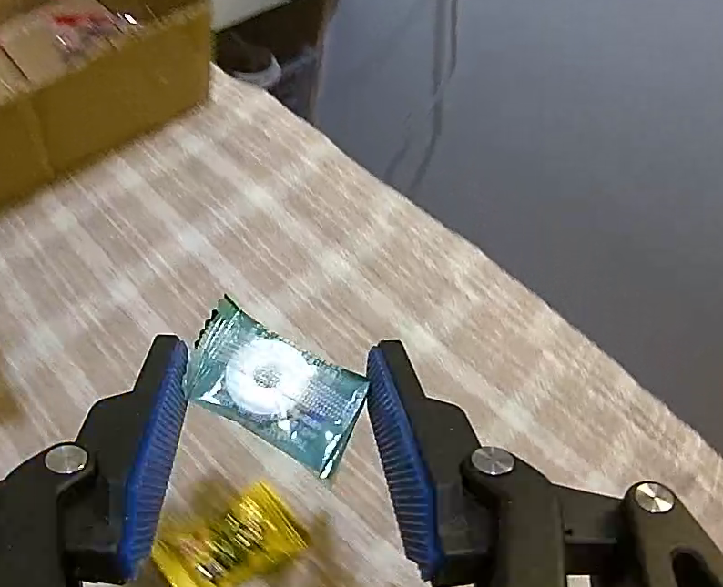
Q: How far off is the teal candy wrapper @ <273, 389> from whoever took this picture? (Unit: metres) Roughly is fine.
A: Its depth is about 0.12 m.
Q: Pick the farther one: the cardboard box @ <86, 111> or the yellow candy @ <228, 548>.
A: The cardboard box is more distant.
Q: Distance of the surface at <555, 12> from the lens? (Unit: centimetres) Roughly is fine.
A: 52 cm.
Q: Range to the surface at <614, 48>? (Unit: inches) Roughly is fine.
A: It's roughly 20 in from the lens.
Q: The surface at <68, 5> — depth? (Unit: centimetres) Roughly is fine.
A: Around 30 cm.
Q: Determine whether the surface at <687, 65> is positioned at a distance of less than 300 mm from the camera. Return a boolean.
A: false
